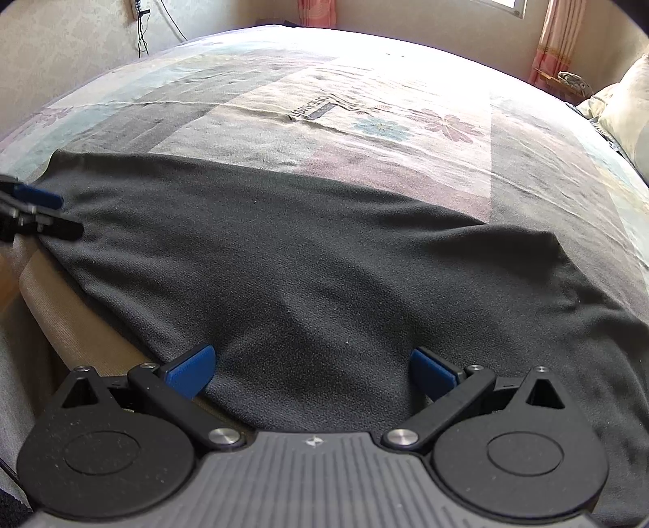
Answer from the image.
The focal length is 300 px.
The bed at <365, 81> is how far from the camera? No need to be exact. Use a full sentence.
The bed at <365, 81> sits 17 inches from the camera.

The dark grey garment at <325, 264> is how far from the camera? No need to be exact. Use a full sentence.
The dark grey garment at <325, 264> sits 7 inches from the camera.

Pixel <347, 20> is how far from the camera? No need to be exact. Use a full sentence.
Pixel <347, 20> sits 68 inches from the camera.

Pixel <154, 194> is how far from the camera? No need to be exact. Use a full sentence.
Pixel <154, 194> sits 8 inches from the camera.

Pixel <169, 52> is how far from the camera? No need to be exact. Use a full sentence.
Pixel <169, 52> sits 30 inches from the camera.

